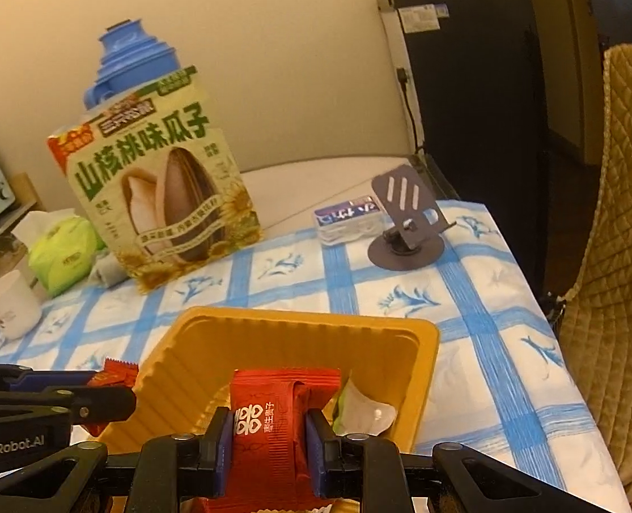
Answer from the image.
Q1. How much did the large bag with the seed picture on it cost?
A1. I can't tell from the photo what the bag cost.

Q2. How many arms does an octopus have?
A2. Eight arms

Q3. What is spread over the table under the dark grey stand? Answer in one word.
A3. Tablecloth

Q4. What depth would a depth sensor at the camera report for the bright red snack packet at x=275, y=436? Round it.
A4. 0.12 meters

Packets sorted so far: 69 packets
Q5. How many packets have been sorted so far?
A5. So far, 69 packets have been sorted.

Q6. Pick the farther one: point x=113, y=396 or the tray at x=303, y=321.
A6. the tray at x=303, y=321

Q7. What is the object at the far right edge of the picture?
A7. It is a chair with a quilted, tan-coloured cover.

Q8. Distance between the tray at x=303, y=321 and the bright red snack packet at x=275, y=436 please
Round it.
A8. 0.18 meters

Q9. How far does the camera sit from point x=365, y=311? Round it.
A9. 0.40 meters

